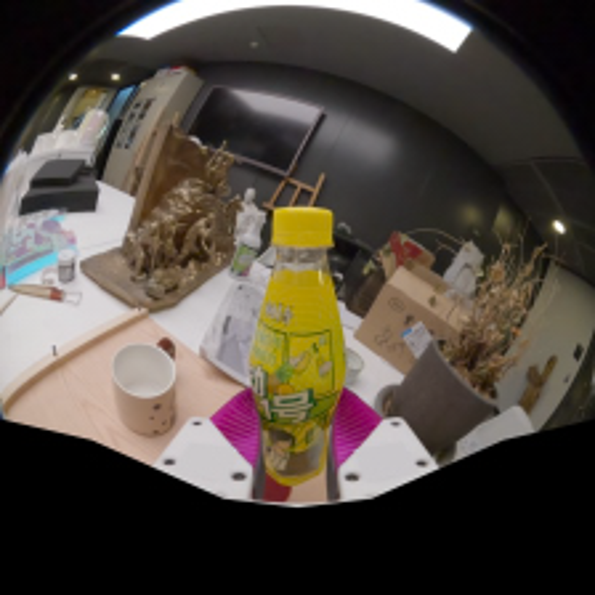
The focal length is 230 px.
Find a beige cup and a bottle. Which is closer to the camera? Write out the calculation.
Beige cup: at (144, 375), depth ≈ 25.3 cm
Bottle: at (296, 354), depth ≈ 10.5 cm
Compare the depths: 10.5 < 25.3
Closer: bottle
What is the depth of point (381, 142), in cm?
193.1
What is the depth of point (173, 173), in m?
0.50
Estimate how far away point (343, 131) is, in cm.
196.3
